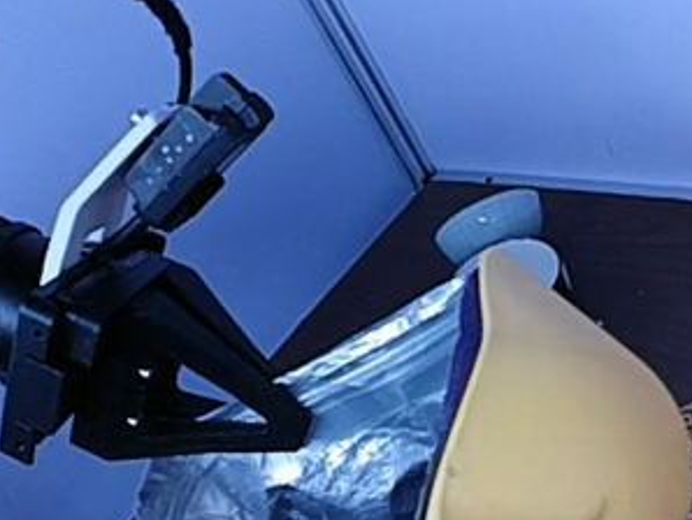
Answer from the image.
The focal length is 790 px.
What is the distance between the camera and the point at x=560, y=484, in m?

The camera is 0.111 m from the point at x=560, y=484.

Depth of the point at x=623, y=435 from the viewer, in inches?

4.7 in, roughly.

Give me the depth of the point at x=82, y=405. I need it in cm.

Somewhere near 27.5 cm.

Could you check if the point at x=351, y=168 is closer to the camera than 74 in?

Yep

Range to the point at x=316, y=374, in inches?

The camera is 11.4 in from the point at x=316, y=374.

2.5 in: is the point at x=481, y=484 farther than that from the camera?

Yep

